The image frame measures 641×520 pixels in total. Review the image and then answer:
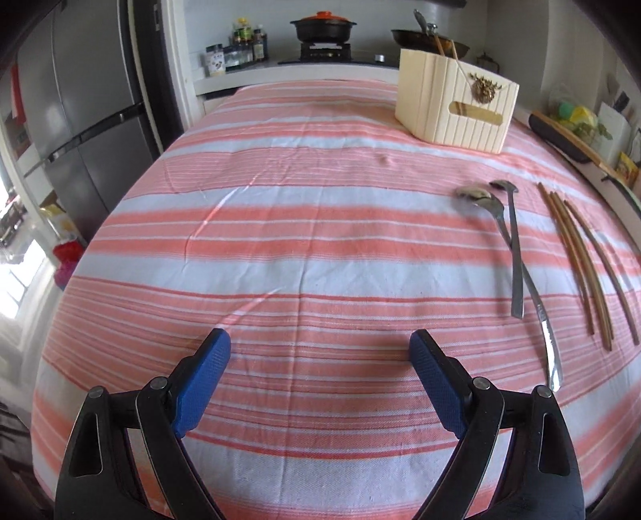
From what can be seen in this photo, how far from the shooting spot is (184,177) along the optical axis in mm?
225

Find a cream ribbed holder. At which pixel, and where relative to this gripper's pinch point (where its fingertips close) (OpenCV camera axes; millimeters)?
(457, 103), offset (177, -240, 97)

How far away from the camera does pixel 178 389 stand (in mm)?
66

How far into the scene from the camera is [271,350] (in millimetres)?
115

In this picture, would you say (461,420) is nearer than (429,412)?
Yes

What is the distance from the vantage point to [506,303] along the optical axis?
12.7cm

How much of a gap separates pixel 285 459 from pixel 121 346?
114 mm

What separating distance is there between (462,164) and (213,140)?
32.1 centimetres

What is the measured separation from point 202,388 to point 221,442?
0.032 metres

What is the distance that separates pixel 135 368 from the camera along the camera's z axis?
0.335 ft

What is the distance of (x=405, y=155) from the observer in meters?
0.244

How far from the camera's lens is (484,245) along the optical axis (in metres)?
0.160

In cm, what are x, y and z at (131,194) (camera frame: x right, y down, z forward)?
(-21.6, -8.2, 21.7)

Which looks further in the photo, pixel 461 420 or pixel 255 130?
pixel 255 130

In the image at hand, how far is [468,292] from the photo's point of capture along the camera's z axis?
0.135m

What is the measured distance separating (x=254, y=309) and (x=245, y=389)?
4.4cm

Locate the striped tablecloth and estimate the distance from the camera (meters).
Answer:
(281,224), 0.173 meters

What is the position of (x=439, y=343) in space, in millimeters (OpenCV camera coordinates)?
(64, 41, 115)

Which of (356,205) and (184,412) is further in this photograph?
(356,205)

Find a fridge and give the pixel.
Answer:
(80, 111)
